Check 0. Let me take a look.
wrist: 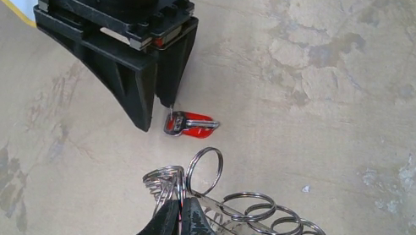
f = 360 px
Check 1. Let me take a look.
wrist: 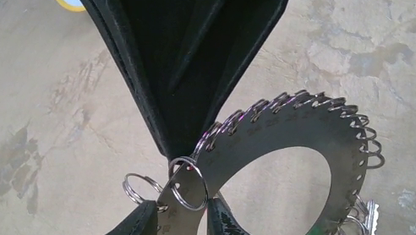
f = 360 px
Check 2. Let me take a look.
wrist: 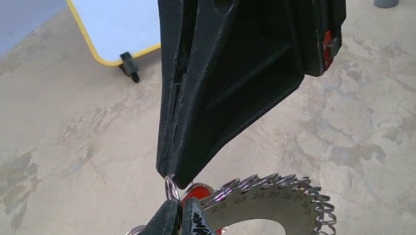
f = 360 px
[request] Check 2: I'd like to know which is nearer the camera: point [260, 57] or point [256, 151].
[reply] Point [260, 57].
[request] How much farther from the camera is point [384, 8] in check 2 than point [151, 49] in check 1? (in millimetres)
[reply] 394 mm.
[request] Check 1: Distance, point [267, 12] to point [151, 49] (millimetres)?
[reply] 44 mm.
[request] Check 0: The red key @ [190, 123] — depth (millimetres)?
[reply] 333 mm.
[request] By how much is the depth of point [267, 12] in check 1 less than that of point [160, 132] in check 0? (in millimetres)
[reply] 211 mm.
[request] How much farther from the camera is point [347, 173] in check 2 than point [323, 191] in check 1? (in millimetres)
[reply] 66 mm.
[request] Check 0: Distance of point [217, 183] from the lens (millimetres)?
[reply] 297 mm.
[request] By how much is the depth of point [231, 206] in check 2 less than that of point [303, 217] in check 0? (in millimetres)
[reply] 95 mm.
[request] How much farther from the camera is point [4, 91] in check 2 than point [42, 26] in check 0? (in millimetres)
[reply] 281 mm.
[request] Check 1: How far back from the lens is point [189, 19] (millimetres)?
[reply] 130 mm.
